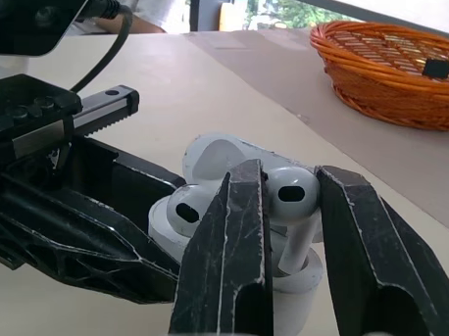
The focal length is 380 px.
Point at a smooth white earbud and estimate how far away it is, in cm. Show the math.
Pixel: (189, 202)
Opposite edges: (173, 229), (198, 186)
Apparent size = √((198 − 173)² + (229 − 186)²) = 50 px
Real size ≈ 1.4 cm
Distance from the camera = focal length × real size ÷ apparent size = 380 × 1.4 ÷ 50 = 10.6 cm
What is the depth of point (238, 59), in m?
0.569
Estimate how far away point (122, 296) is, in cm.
10.5
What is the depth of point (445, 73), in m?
0.528
